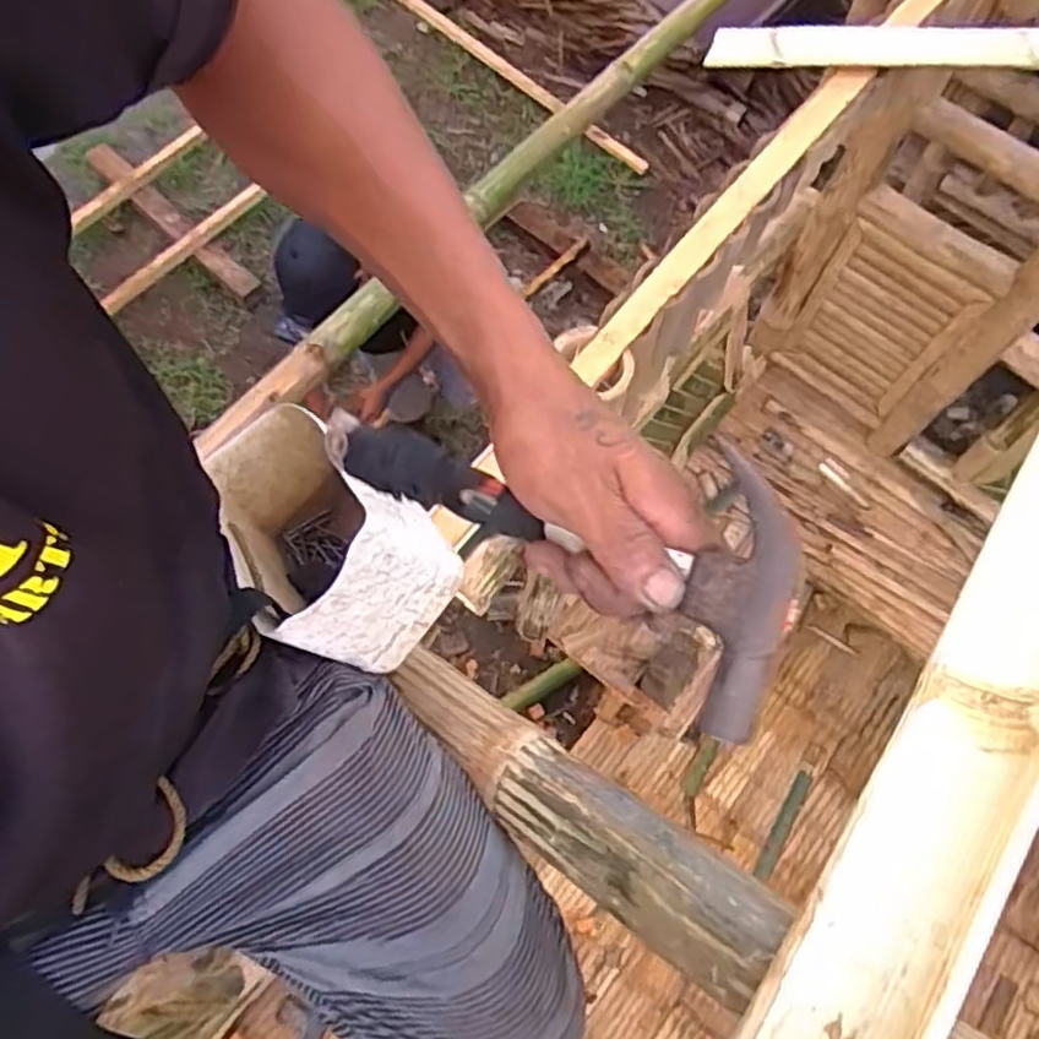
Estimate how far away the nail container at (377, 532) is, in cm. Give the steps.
Edge pixels: (203, 461), (418, 645)
Real span parallel to the image plane: about 21.0 cm
Span in the image = sqrt((418 - 203)^2 + (645 - 461)^2) = 283 px
Focal length: about 800 px
Depth = focal length * real span / span in the image = 800 * 21.0 / 283 = 59.4 cm
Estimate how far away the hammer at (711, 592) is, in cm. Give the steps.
Edge pixels: (332, 413), (756, 722)
Real span parallel to the image plane: about 23.7 cm
Span in the image = sqrt((756 - 332)^2 + (722 - 413)^2) = 525 px
Depth = focal length * real span / span in the image = 800 * 23.7 / 525 = 36.1 cm
